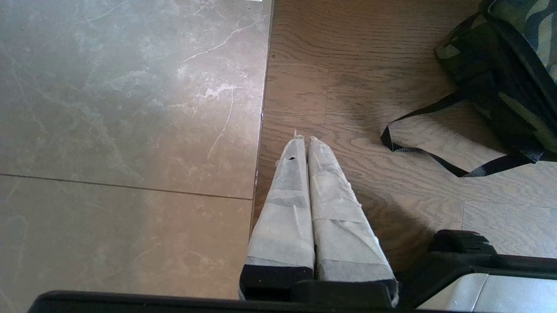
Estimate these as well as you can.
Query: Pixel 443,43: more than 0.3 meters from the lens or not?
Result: Yes
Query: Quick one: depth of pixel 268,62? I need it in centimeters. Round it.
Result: About 58 centimeters
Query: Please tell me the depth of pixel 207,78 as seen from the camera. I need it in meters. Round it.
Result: About 0.58 meters
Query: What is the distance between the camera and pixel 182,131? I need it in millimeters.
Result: About 580 millimeters
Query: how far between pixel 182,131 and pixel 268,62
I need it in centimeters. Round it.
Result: About 23 centimeters
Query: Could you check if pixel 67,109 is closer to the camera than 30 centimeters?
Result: No
